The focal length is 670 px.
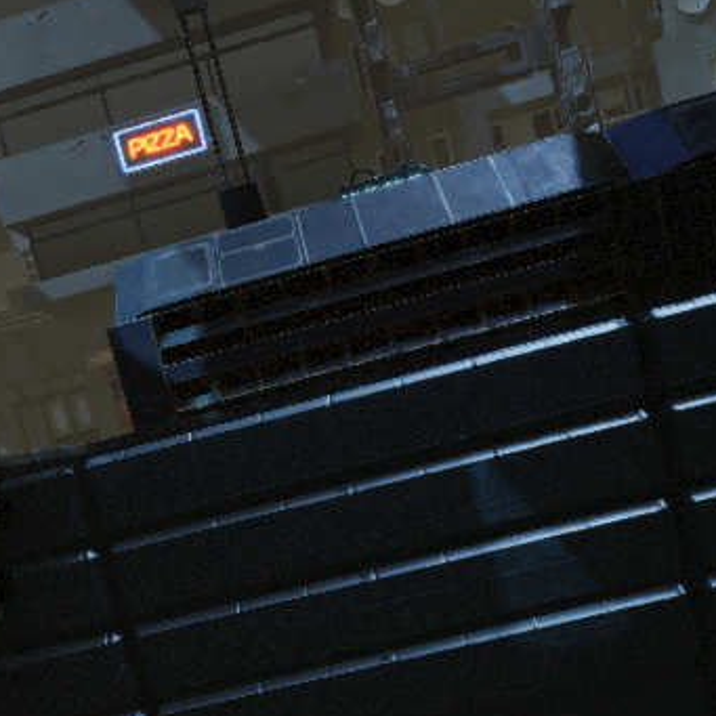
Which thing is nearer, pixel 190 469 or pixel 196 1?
pixel 190 469

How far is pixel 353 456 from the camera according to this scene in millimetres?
6893

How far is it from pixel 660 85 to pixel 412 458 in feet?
56.7

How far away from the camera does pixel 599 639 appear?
6748 millimetres

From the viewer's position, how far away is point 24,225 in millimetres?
17124

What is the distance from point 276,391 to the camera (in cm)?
817

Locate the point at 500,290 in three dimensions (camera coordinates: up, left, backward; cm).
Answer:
(64, -150, -747)

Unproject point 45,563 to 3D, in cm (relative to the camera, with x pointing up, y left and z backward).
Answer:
(-224, 340, -685)

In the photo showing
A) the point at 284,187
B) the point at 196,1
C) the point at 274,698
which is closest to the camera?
the point at 274,698

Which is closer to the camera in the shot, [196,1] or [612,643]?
[612,643]

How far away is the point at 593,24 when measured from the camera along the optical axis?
82.1 feet

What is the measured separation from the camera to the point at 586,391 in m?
6.95

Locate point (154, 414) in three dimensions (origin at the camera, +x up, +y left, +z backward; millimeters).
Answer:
(-667, 2264, -7350)

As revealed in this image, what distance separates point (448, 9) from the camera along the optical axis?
21.9 meters

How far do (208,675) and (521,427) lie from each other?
167 inches

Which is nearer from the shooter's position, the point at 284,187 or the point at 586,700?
the point at 586,700

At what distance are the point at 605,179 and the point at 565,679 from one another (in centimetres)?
531

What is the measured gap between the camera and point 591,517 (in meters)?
6.92

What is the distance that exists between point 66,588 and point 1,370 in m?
14.9

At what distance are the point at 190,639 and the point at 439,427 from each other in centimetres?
349

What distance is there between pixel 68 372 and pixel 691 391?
17508 millimetres

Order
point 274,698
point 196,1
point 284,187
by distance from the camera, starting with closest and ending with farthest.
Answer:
point 274,698 → point 196,1 → point 284,187

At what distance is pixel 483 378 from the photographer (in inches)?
274
